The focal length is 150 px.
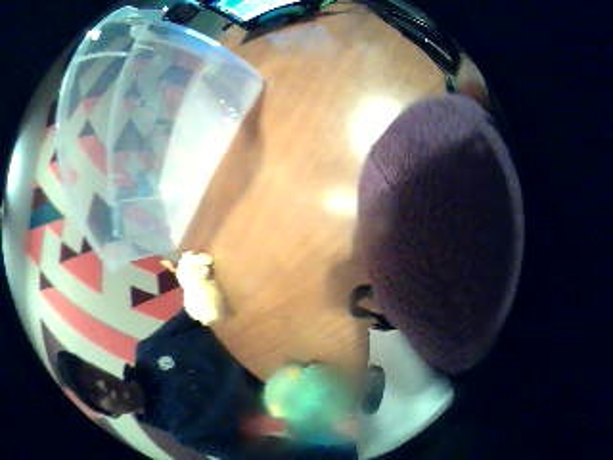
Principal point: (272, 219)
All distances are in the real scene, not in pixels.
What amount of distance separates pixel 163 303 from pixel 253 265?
1455 millimetres

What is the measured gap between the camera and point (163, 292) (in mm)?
1106

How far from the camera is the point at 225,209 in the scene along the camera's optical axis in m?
0.191

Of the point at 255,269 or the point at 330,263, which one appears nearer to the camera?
the point at 330,263

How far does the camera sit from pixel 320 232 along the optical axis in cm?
11.6

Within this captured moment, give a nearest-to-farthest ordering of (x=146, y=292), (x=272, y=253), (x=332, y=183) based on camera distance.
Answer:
(x=332, y=183), (x=272, y=253), (x=146, y=292)

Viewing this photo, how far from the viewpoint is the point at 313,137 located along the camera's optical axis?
11.2cm

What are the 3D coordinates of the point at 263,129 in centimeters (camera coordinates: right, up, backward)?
(-0.9, 9.6, -14.2)

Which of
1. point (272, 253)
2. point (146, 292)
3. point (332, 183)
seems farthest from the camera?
point (146, 292)

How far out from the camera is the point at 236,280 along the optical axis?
0.189 meters

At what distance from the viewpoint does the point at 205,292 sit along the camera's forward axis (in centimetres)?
18.5

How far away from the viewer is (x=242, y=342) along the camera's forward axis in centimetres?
20.3

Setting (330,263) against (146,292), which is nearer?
(330,263)

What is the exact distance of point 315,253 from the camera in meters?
0.120

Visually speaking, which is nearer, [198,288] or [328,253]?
[328,253]

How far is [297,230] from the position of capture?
0.421 ft

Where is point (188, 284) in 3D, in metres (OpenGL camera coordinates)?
(-0.119, -0.093, -0.184)

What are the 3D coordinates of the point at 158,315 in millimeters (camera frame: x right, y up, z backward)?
(-966, -811, -908)

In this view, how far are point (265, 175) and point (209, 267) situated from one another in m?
0.173

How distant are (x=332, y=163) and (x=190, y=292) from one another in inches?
9.04

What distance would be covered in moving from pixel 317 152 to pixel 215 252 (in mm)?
191

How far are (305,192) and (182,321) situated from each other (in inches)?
24.45

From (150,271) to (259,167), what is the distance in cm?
168.8
